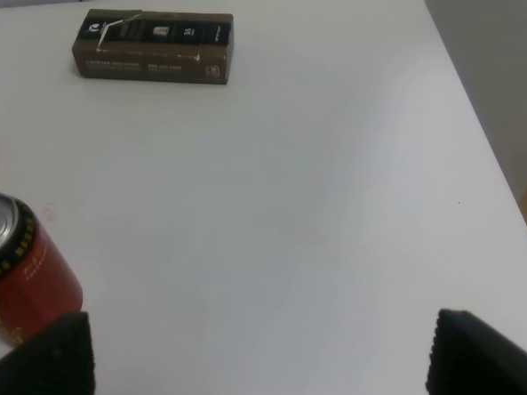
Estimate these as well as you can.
Operator: In image terms, is the red can at x=4, y=267 left of the end effector?
Robot: Yes
